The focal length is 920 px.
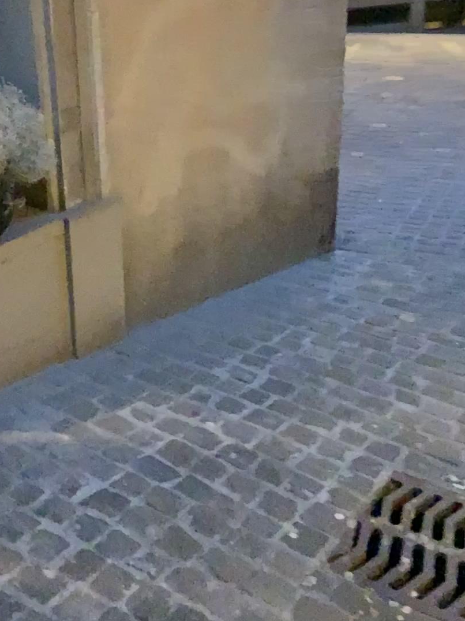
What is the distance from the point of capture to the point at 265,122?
362 cm

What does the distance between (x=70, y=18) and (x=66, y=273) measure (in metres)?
0.79

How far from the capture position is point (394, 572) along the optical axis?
2.28 metres

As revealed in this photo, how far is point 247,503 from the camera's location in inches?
95.3

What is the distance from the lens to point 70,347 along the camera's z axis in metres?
3.00

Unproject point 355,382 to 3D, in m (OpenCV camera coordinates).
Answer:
(0.41, 0.23, 3.11)

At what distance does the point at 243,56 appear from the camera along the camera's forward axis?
3376mm

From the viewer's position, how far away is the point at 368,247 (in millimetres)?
4437

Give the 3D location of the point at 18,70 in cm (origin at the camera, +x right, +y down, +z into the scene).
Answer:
(-65, -73, 271)

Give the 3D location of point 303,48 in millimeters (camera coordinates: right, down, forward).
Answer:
(293, -1068, 3702)

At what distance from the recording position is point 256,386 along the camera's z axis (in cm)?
301

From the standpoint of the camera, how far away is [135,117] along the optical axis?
2974 millimetres

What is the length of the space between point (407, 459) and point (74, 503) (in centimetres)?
98

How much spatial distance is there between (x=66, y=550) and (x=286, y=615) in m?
0.52

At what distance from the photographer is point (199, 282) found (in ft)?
11.7
